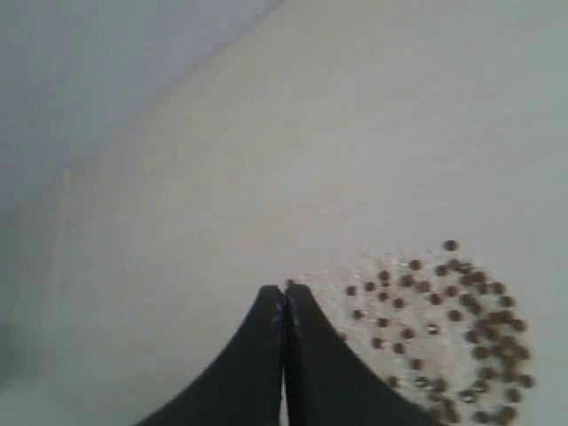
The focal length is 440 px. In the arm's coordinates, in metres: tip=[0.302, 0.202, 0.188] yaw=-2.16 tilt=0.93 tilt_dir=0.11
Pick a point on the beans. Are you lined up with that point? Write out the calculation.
Beans: pixel (455, 315)
Spot straight below the gripper: (502, 331)
Error right in the picture ≈ -0.028 m
Error up in the picture ≈ 0.010 m
Picture right, in the arm's axes = (cos(yaw), sin(yaw)) = (cos(-2.16), sin(-2.16)) = (-0.556, -0.831)
Picture up, in the arm's axes = (-sin(yaw), cos(yaw)) = (0.831, -0.556)
Move = error right * picture right + error up * picture up = -0.028 * (-0.556, -0.831) + 0.010 * (0.831, -0.556) = (0.024, 0.018) m
New position = tip + move = (0.302, 0.202) + (0.024, 0.018) = (0.326, 0.220) m
Length of the move = sqrt(0.024^2 + 0.018^2) = 0.030 m
Lined up (within 0.02 m)? 0.030 >= 0.02, so no
